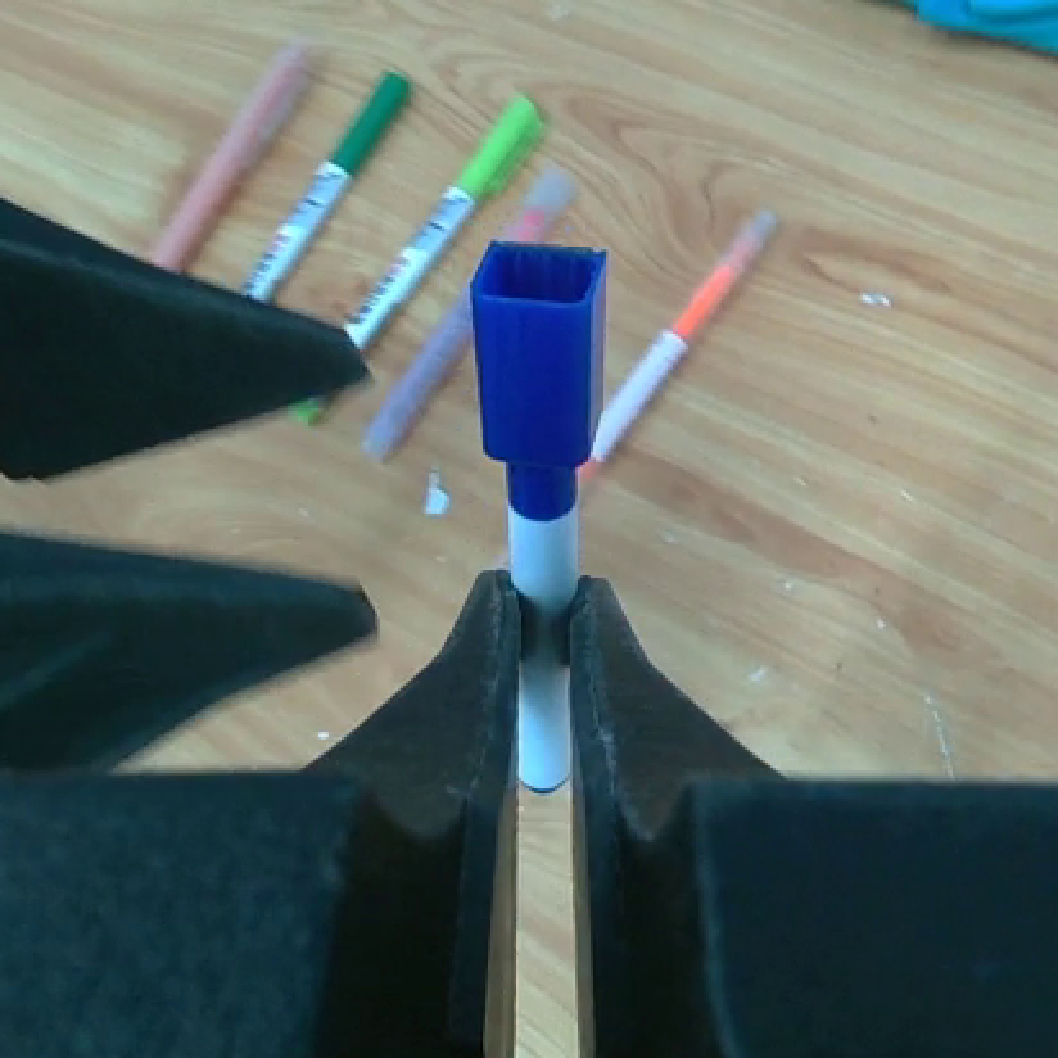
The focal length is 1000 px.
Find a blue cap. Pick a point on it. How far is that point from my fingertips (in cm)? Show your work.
Where the fingertips would meet: at (514, 598), depth ≈ 14.9 cm
Blue cap: at (540, 294), depth ≈ 11.2 cm
Ahead = object depth - fingertip depth = 11.2 - 14.9 = -3.7 cm
Right of the fingertips ≈ 0.4 cm
Down from the fingertips ≈ -3.9 cm
Straight-line distance = sqrt(ahead^2 + right^2 + down^2) = sqrt((-3.7)^2 + 0.4^2 + (-3.9)^2) = 5.4 cm
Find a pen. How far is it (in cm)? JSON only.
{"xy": [391, 93], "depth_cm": 37.2}
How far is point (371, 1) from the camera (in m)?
0.396
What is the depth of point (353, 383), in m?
0.195
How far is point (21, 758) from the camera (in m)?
0.150
